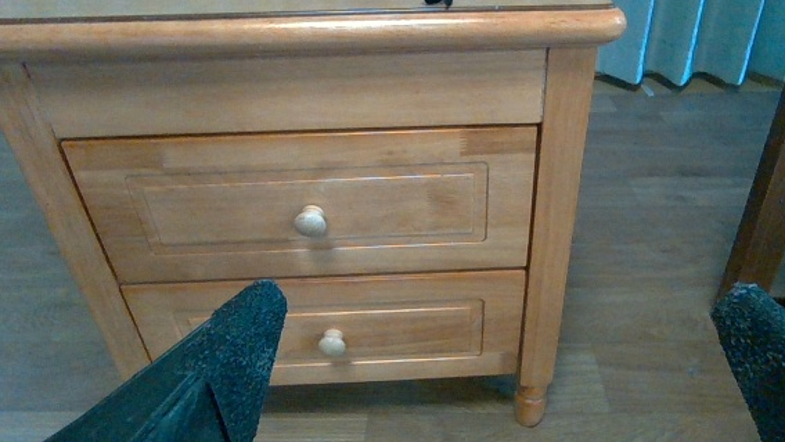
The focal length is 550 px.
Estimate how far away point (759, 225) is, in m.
0.70
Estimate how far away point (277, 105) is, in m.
0.42
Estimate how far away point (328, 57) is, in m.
0.41
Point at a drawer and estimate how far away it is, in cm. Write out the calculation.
Pixel: (186, 208)
Opposite edges: (88, 212), (532, 198)
Span in the image = √((532 - 88)² + (212 - 198)²) = 444 px
Real span ≈ 38.3 cm
Distance = focal length · real span / span in the image = 550 · 38.3 / 444 = 47.4 cm
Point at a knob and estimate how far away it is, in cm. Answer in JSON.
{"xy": [312, 218], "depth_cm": 46.0}
